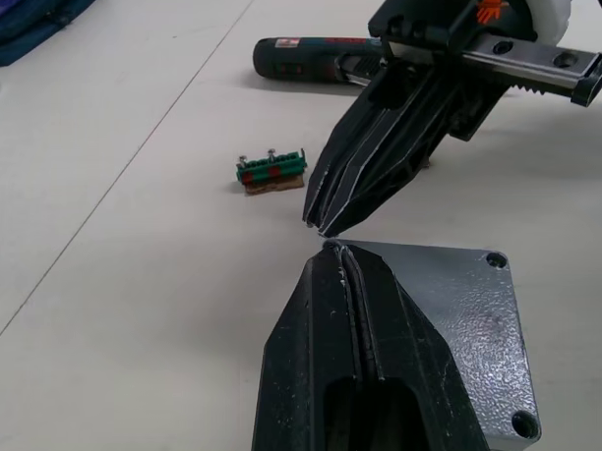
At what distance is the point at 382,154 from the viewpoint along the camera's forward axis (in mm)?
130

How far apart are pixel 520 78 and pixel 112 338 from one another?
216mm

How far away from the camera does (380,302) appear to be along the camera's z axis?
68mm

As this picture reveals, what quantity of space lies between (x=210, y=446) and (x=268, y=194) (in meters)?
0.152

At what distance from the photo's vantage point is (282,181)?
0.262 m

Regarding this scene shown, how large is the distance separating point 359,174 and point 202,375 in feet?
0.406

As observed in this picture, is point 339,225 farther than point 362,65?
No

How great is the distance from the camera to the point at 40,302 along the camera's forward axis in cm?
22.3

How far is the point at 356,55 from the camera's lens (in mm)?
309

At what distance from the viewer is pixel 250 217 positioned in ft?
0.815

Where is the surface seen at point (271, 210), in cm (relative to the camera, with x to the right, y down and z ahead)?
(-1.9, -1.0, 25.0)

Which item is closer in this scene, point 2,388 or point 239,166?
point 2,388

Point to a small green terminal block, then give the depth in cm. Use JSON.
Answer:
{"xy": [271, 171], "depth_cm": 25.7}

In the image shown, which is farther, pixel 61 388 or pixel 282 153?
pixel 282 153

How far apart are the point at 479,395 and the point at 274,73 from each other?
0.295 m

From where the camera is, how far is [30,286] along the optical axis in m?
0.231

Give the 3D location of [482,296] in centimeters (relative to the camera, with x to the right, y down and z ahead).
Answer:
(6.3, 2.5, 13.4)

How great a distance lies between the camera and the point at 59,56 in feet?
1.460
